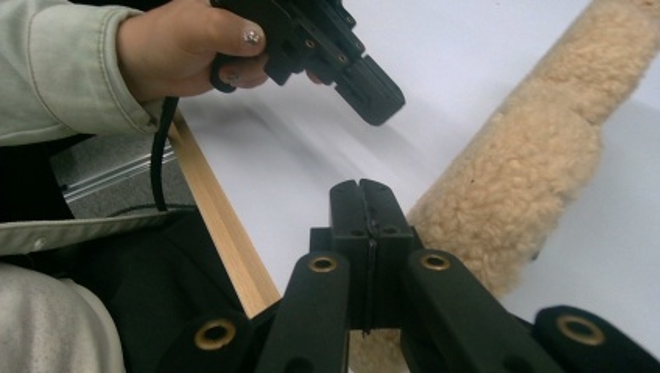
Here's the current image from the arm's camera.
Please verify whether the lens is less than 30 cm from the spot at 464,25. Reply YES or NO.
NO
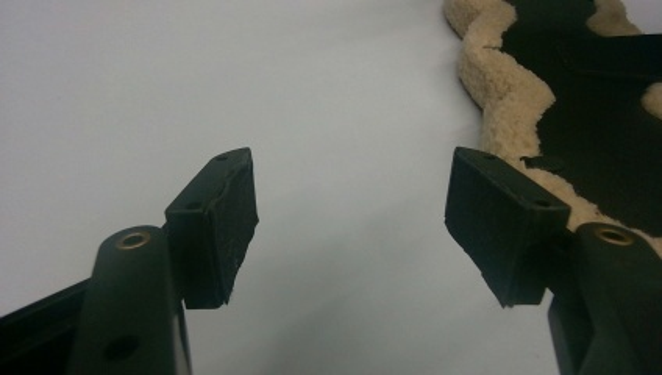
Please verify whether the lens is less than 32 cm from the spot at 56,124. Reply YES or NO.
YES
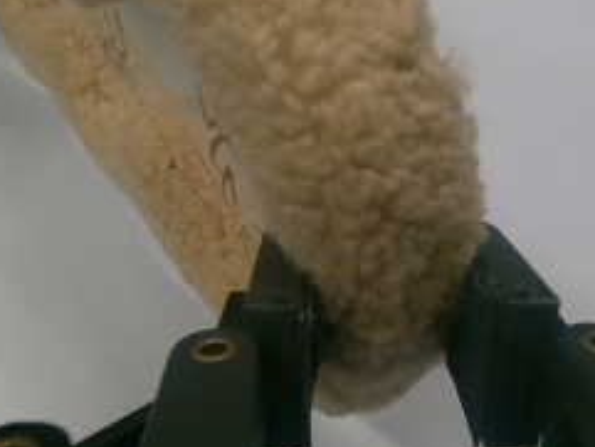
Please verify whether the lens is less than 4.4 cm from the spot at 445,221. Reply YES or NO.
NO
